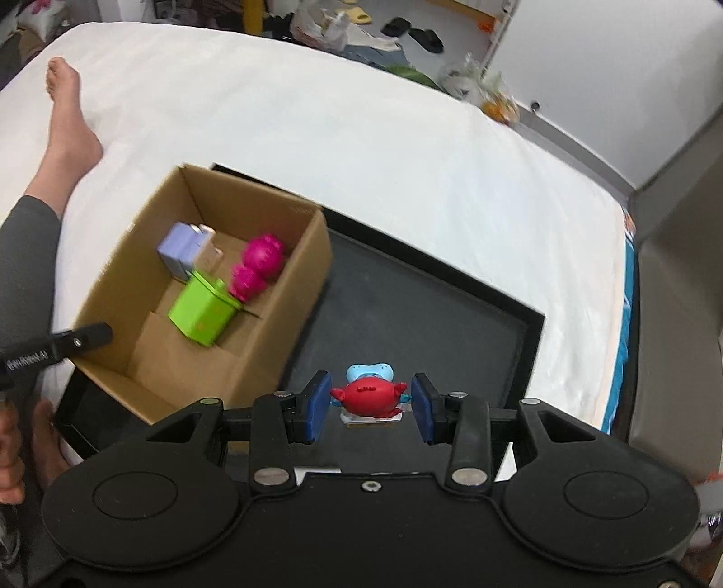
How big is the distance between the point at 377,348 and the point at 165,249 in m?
0.22

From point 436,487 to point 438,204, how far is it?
0.40m

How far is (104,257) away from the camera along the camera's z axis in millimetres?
311

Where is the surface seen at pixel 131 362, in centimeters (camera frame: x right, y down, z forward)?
(-23.7, 6.2, 26.7)

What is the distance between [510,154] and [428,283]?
0.984 feet

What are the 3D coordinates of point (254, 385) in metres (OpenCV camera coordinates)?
(-0.082, 0.059, 0.221)

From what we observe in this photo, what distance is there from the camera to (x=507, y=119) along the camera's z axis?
1.13 metres

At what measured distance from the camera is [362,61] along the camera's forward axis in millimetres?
1204

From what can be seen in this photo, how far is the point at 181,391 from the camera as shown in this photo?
0.27m

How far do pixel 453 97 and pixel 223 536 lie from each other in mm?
1463

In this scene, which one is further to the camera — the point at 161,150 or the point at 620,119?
the point at 620,119

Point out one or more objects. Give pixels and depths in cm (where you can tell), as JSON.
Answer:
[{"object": "wide bed", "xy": [407, 149], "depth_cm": 44.1}, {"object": "grey panel", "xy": [678, 272]}]

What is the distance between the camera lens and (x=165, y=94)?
42.9 cm

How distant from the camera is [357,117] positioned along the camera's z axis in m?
0.45

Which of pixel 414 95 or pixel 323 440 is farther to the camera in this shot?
pixel 414 95

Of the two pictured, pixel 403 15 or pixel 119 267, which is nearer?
pixel 119 267

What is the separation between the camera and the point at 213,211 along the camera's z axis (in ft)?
0.97

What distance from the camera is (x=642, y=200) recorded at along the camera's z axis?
110.9 cm
